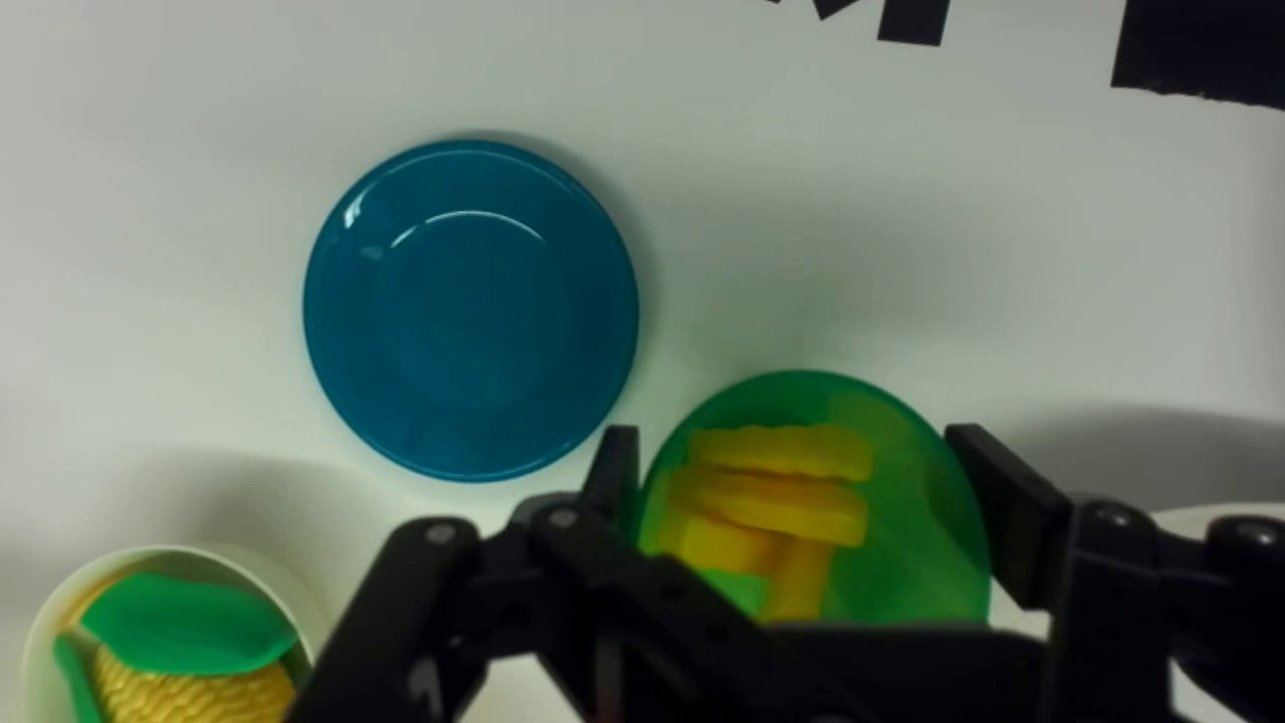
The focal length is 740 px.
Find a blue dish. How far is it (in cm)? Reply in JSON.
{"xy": [473, 311], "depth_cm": 21.6}
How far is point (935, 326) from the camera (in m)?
0.213
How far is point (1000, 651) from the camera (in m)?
0.092
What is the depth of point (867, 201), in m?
0.210
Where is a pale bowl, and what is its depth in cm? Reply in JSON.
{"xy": [263, 573], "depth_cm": 20.7}
